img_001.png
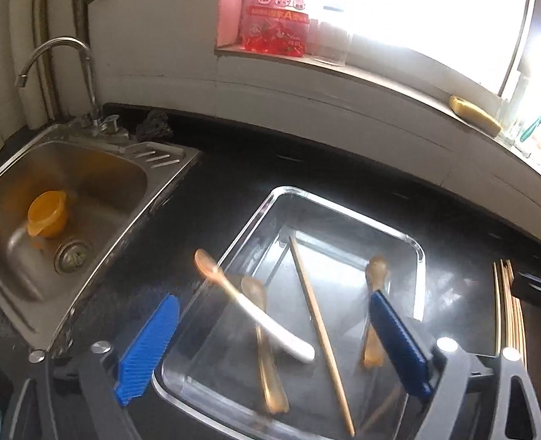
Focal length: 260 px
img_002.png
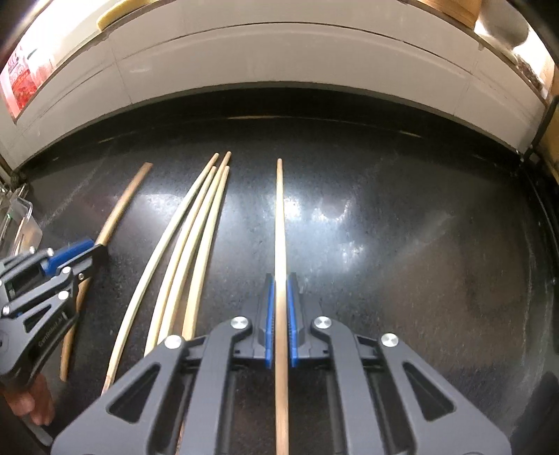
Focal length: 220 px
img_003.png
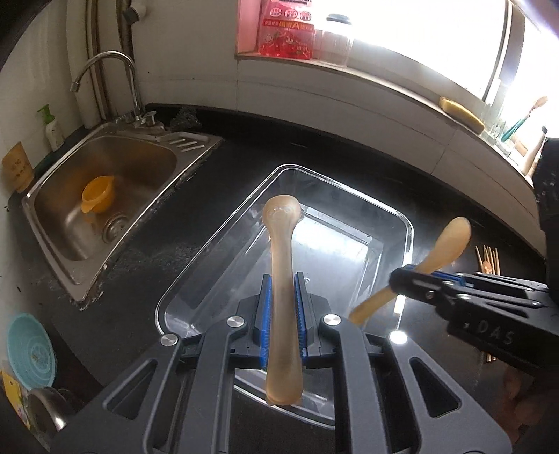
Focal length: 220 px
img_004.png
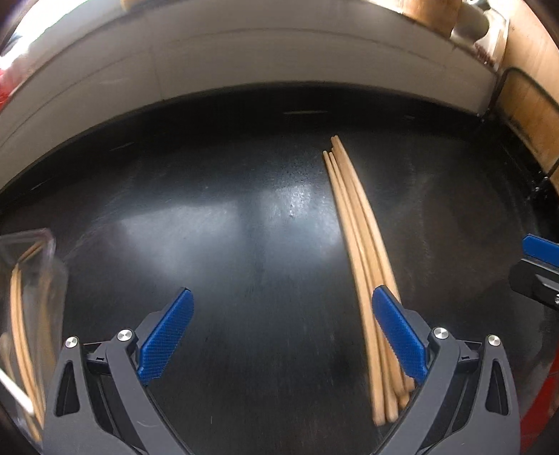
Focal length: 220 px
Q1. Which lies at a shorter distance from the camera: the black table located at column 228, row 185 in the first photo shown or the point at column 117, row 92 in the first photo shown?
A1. Between the black table located at column 228, row 185 in the first photo shown and the point at column 117, row 92 in the first photo shown, the one closer to the camera is the black table located at column 228, row 185 in the first photo shown.

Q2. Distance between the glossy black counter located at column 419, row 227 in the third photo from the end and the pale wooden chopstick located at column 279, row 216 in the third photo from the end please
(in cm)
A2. The distance separating the glossy black counter located at column 419, row 227 in the third photo from the end and the pale wooden chopstick located at column 279, row 216 in the third photo from the end is roughly 11.6 centimeters.

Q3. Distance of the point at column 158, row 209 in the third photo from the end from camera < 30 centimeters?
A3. Yes.

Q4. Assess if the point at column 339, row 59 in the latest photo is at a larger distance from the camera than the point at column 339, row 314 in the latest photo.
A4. Yes.

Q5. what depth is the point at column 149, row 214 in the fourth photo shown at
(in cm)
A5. Measured from the camera, the point at column 149, row 214 in the fourth photo shown is 17.0 centimeters away.

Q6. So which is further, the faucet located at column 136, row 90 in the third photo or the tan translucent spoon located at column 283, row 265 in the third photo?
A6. Comparing the tan translucent spoon located at column 283, row 265 in the third photo and the faucet located at column 136, row 90 in the third photo, the more distant object is the faucet.

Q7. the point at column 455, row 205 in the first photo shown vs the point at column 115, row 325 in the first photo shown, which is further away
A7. Comparing the point at column 455, row 205 in the first photo shown with the point at column 115, row 325 in the first photo shown, the object at greater depth is the point at column 455, row 205 in the first photo shown.

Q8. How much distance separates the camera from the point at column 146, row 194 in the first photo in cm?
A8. From the lens, the point at column 146, row 194 in the first photo is about 34.4 centimeters away.

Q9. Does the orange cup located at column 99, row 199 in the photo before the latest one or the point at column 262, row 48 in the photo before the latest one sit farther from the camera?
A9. Between the orange cup located at column 99, row 199 in the photo before the latest one and the point at column 262, row 48 in the photo before the latest one, the greater distance from the camera belongs to the orange cup located at column 99, row 199 in the photo before the latest one.

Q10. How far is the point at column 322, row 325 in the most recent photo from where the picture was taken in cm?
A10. As far as I can tell, the point at column 322, row 325 in the most recent photo is 13.1 centimeters from the camera.

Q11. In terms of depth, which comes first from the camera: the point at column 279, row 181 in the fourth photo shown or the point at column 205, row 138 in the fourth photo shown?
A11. Of the point at column 205, row 138 in the fourth photo shown and the point at column 279, row 181 in the fourth photo shown, the one nearer the lens is the point at column 279, row 181 in the fourth photo shown.

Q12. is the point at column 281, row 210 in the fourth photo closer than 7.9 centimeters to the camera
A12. No.

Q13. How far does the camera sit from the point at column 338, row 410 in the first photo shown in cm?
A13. The camera is separated from the point at column 338, row 410 in the first photo shown by 18.7 centimeters.

